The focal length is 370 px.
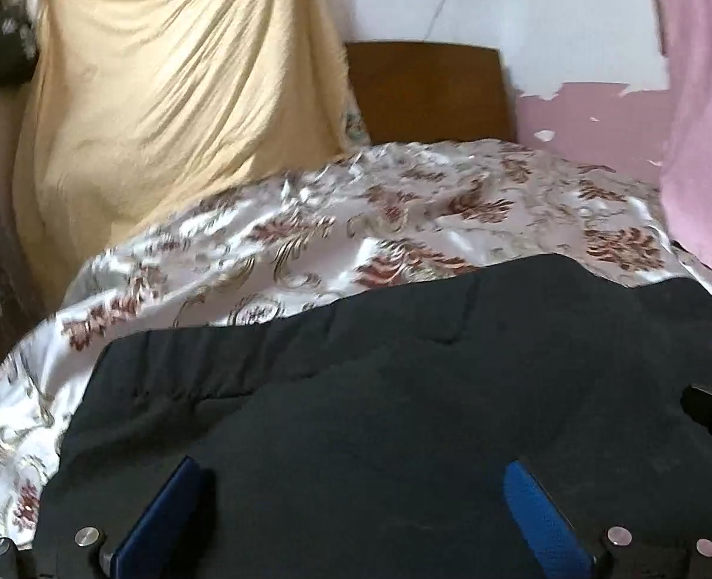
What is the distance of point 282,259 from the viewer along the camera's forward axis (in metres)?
0.444

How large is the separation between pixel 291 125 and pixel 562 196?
2.774ft

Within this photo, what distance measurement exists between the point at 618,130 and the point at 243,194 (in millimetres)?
1181

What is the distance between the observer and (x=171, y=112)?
0.892m

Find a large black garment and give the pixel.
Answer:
[388, 416]

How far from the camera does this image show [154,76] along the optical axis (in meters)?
0.895

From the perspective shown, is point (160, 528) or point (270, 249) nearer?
point (160, 528)

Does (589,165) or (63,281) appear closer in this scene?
(63,281)

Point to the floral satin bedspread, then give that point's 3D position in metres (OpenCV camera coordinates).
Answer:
[298,237], at (-0.073, -0.067, 0.462)

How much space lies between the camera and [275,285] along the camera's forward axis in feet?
1.421

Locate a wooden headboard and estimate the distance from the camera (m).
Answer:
(429, 90), 1.374 m

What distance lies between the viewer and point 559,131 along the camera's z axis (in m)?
1.241

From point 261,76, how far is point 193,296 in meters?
0.932

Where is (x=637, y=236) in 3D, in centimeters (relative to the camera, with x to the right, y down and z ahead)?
(50.0, -12.2, 51.2)

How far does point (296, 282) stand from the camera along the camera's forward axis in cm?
44.3

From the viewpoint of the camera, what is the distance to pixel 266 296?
0.419 m

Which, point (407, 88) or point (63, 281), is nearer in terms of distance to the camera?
point (63, 281)

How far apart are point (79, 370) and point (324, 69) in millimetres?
1348

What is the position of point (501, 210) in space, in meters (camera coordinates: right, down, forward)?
(0.269, -0.157, 0.639)

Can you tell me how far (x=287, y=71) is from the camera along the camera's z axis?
1031 mm

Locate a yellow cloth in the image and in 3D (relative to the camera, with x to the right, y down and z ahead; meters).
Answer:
(168, 119), at (-0.531, -0.521, 0.886)
